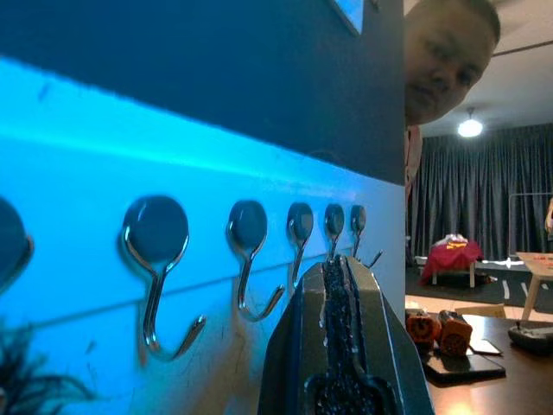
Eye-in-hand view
(1) Need depth of the point at (355,302) from the camera.
Solution: 0.080 m
(2) Distance to the point at (429,358) exceeds distance to the point at (319,136) by how much?
Solution: 0.511 m
(3) Which is nearer in depth, the point at (182,210) or the point at (39,347)?
Solution: the point at (39,347)
(4) Quick one: depth of the point at (70,45)?
Solution: 0.080 m
